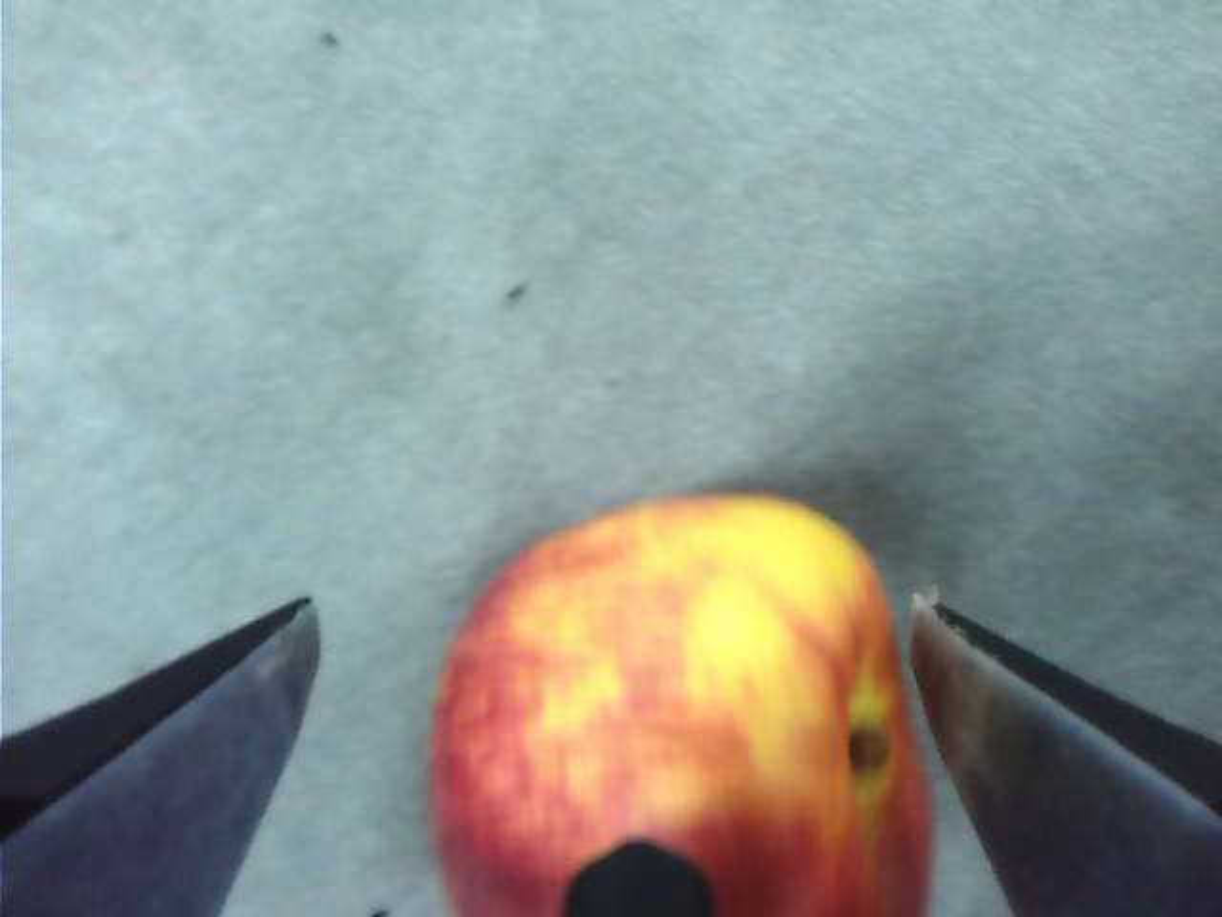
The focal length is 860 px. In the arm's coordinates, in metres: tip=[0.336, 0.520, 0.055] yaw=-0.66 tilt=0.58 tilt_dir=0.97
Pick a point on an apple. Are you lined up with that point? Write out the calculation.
Apple: at (690, 709)
Going straight down, the gripper lands at: (625, 622)
Error right in the image ≈ 0.008 m
Error up in the image ≈ -0.010 m
Image right, in the arm's axes = (cos(yaw), sin(yaw)) = (cos(-0.66), sin(-0.66)) = (0.790, -0.613)
Image up, in the arm's axes = (-sin(yaw), cos(yaw)) = (0.613, 0.790)
Move = error right × image right + error up × image up = 0.008 × (0.790, -0.613) + (-0.010) × (0.613, 0.790) = (0.000, -0.013) m
New position = tip + move = (0.336, 0.520) + (0.000, -0.013) = (0.336, 0.507) m
Distance to move = √(0.000² + (-0.013)²) = 0.013 m
Lined up (within 0.02 m)? 0.013 < 0.02, so yes
